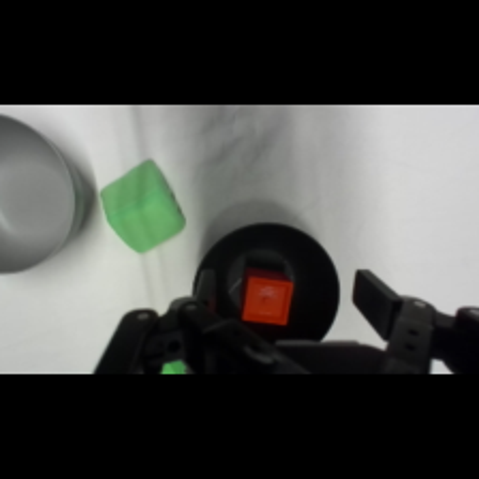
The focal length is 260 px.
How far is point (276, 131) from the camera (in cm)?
34.0
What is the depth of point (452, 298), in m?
0.374
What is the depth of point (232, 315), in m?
0.361
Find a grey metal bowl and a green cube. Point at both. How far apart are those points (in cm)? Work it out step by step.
Grey metal bowl: pixel (37, 193), depth ≈ 34.1 cm
Green cube: pixel (142, 204), depth ≈ 30.3 cm
Difference in the image plane ≈ 15.4 cm
Depth difference = 34.1 - 30.3 = 3.8 cm
Distance = √(difference in the image plane² + depth difference²) = √(15.4² + 3.8²) = 15.9 cm
